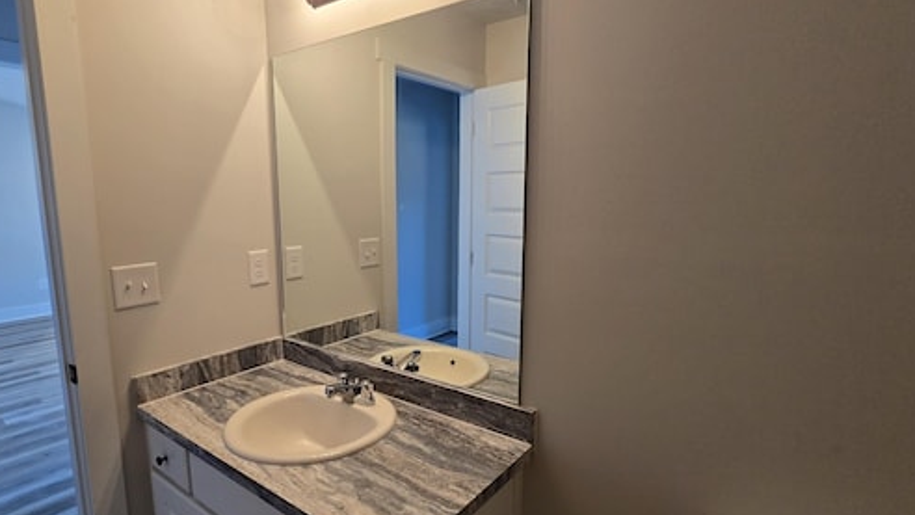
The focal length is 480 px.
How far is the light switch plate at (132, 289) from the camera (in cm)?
143.7
